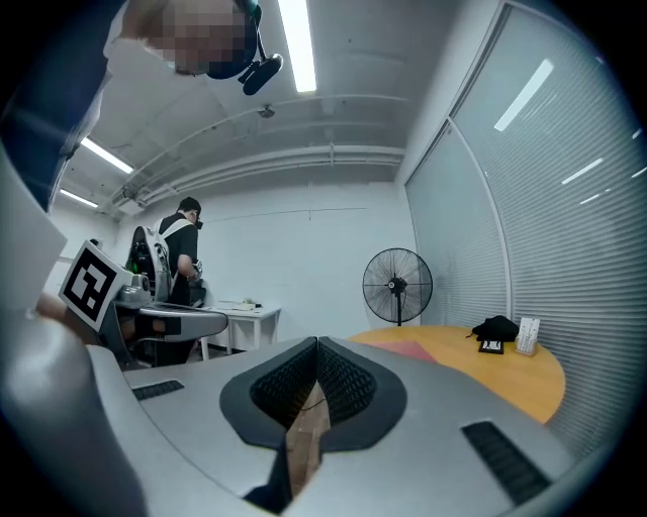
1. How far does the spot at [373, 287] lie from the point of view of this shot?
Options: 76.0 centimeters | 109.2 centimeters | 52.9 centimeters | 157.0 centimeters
157.0 centimeters
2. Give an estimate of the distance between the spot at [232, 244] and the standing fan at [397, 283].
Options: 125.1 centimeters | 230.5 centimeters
230.5 centimeters
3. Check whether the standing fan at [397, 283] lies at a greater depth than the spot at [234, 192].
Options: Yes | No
No
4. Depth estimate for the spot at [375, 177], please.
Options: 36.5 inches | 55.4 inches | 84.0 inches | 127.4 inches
84.0 inches
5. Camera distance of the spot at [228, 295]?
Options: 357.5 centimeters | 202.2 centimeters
202.2 centimeters
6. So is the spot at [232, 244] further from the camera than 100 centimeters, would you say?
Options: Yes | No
Yes
